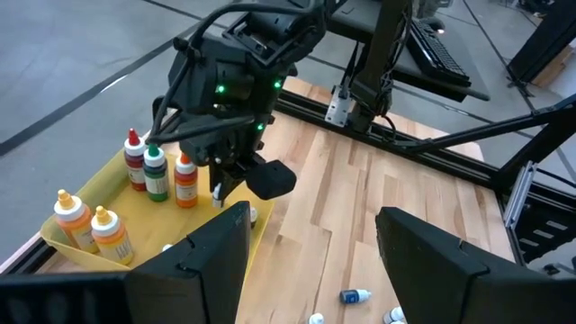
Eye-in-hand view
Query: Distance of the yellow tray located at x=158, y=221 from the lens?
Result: Depth: 45.4 cm.
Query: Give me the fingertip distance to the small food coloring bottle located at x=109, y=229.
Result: Looks like 31.4 cm.
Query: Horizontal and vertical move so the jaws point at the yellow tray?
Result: 21.7 cm to the left and 18.4 cm down in the gripper frame.
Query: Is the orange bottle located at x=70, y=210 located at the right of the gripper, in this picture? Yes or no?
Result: no
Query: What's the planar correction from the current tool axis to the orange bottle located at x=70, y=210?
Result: To center the orange bottle located at x=70, y=210 on the tool axis, the gripper moves 26.1 cm to the left and 10.5 cm down.
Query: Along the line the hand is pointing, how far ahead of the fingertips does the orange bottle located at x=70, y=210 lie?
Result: About 19.3 cm.
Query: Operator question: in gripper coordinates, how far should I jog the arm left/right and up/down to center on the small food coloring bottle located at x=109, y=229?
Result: Aligning the claw with the small food coloring bottle located at x=109, y=229 in the gripper's own frame takes 21.8 cm to the left and 12.6 cm down.
